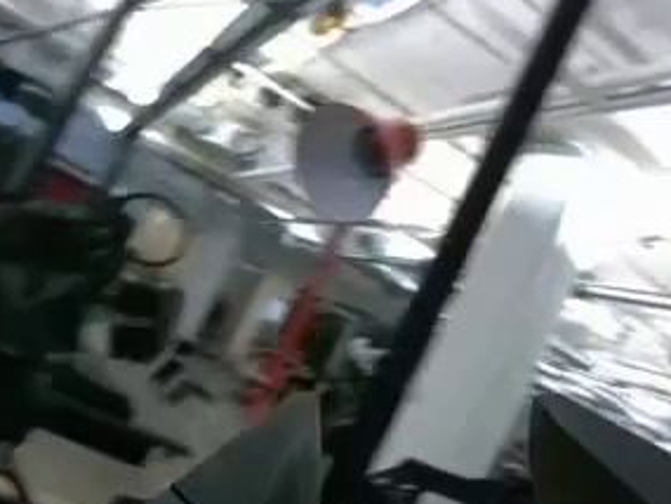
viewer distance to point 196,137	4.6 m
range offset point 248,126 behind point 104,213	4.0 m
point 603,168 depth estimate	4.2 m
